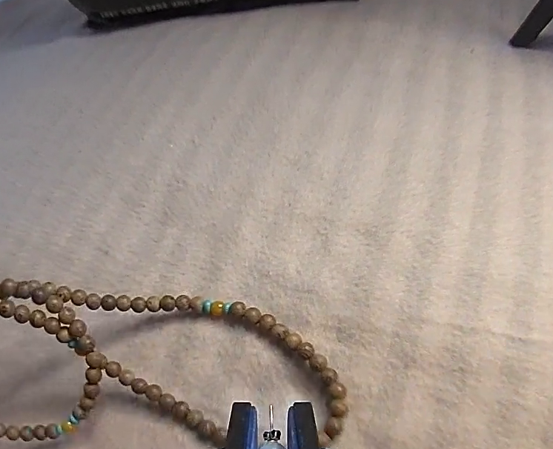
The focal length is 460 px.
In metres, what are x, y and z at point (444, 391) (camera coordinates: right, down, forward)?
(0.060, 0.058, 0.147)

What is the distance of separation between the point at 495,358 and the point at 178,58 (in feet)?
0.871

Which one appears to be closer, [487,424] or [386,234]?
[487,424]

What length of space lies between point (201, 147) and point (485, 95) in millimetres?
155

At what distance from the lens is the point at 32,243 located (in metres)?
0.235

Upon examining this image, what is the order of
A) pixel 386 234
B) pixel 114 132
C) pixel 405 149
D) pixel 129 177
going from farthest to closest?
pixel 114 132 > pixel 129 177 > pixel 405 149 > pixel 386 234

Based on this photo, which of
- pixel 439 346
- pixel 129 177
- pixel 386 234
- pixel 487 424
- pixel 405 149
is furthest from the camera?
pixel 129 177

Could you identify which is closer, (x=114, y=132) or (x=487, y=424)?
(x=487, y=424)

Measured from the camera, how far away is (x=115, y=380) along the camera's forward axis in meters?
0.178

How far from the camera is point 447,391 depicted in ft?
0.480

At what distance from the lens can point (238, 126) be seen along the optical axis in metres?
0.243

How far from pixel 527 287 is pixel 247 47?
222mm

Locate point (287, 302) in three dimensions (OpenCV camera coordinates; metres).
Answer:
(0.005, 0.031, 0.180)

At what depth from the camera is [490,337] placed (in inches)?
6.04

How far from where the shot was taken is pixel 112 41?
1.112 ft

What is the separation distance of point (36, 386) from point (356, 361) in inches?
5.82

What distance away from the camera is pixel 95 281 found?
0.209 metres

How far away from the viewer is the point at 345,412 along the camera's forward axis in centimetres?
14.9

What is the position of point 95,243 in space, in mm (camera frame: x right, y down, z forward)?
(-93, 8, 222)

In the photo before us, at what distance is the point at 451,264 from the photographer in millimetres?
173

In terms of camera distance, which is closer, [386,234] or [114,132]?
[386,234]

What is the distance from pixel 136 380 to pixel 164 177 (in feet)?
0.359

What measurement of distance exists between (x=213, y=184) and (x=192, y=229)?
26mm
